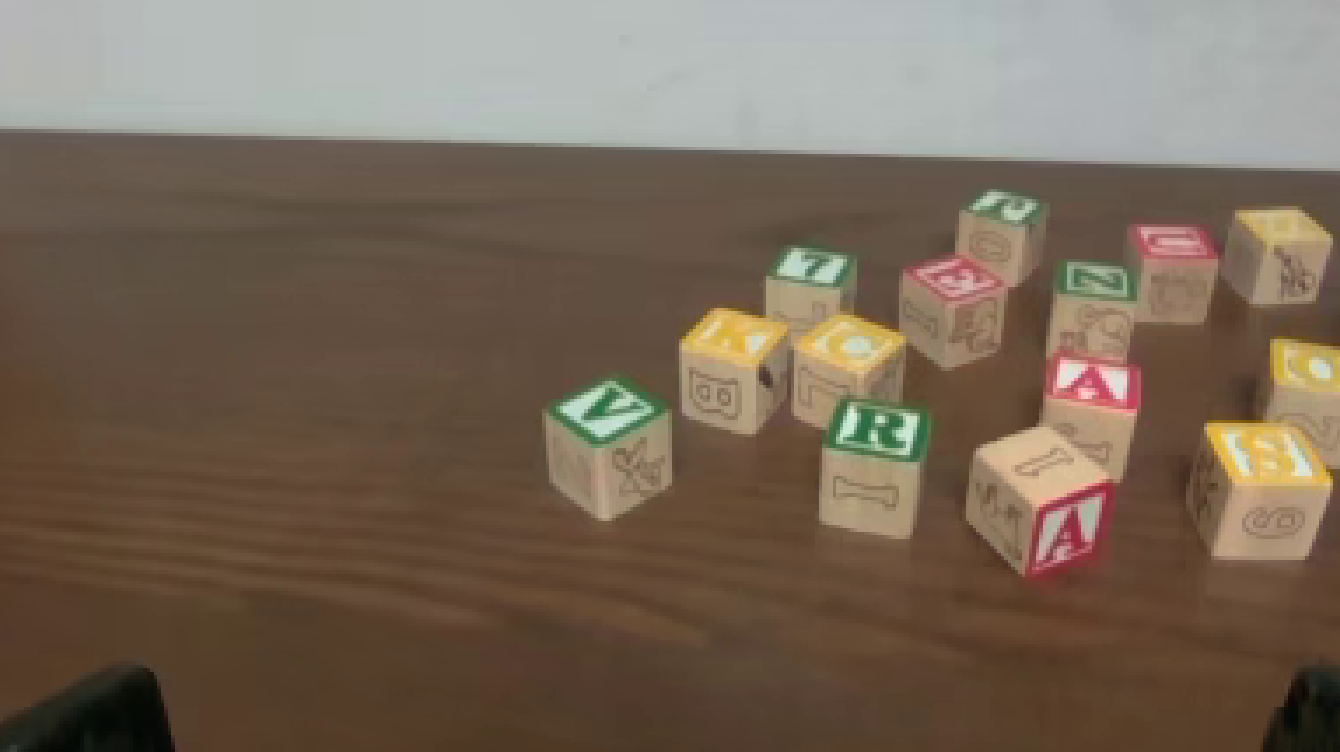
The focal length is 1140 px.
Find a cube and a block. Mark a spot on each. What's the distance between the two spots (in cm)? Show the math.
Cube: at (1040, 491), depth: about 32.9 cm
Block: at (607, 421), depth: about 36.1 cm
Offset in the image plane: about 13.0 cm
Depth offset = 36.1 - 32.9 = 3.2 cm
Distance = sqrt(offset in the image plane^2 + depth offset^2) = sqrt(13.0^2 + 3.2^2) = 13.4 cm
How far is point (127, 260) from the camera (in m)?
0.53
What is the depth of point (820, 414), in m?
0.40
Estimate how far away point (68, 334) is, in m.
0.47
